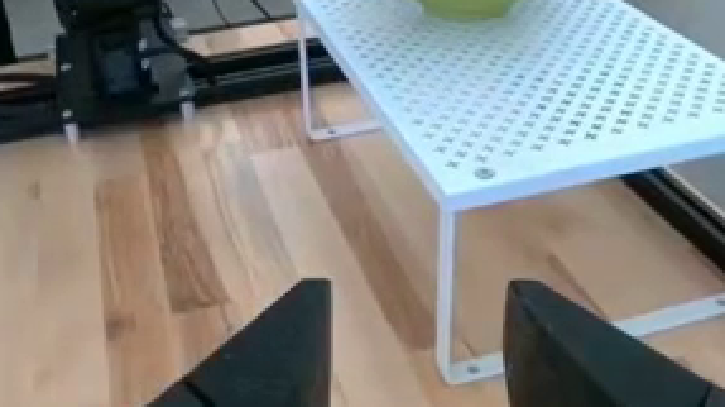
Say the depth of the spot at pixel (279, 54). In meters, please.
0.825

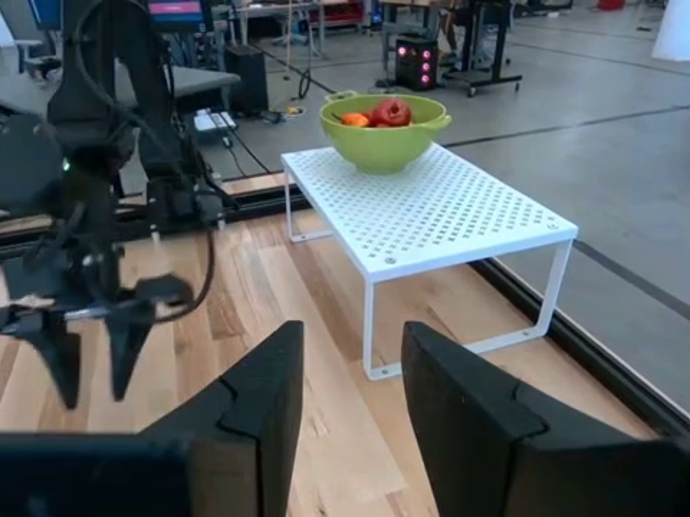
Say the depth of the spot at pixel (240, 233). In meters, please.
0.742

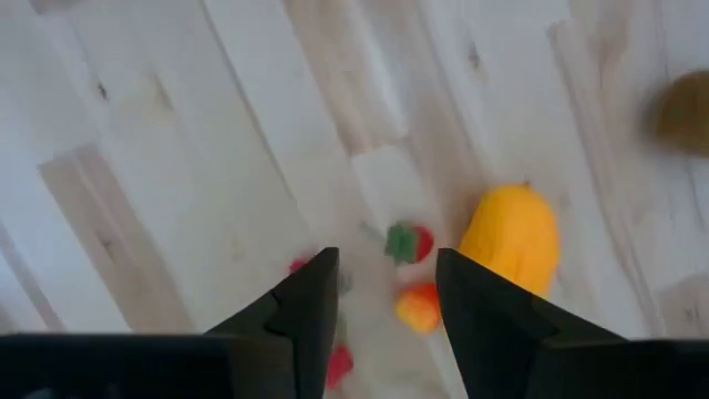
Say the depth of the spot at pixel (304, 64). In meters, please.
0.226

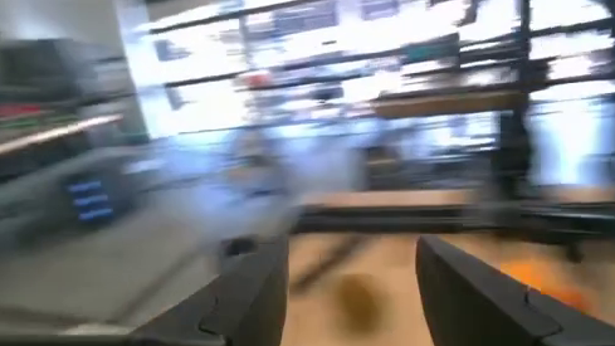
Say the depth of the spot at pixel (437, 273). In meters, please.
0.090

